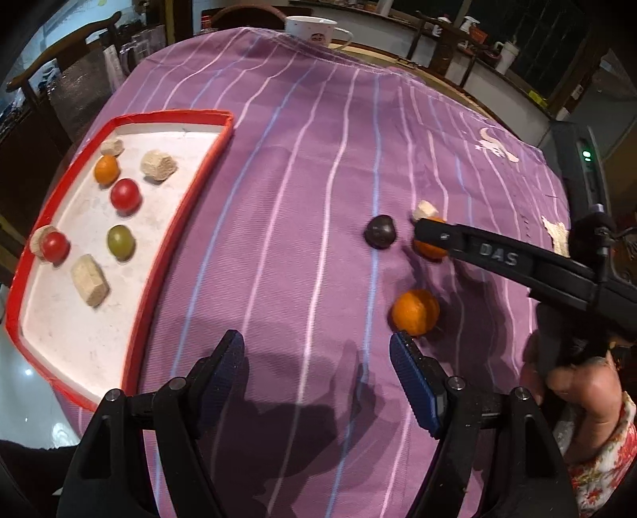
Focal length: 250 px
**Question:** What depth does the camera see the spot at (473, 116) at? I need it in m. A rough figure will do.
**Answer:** 0.40 m

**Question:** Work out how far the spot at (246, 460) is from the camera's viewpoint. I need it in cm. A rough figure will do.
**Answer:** 12 cm

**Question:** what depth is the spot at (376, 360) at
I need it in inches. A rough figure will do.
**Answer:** 6 in

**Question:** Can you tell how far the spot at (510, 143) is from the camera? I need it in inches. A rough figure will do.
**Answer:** 14 in

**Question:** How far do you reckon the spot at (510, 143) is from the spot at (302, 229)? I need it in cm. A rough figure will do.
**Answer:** 54 cm

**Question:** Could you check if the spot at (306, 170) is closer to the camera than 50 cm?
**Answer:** yes

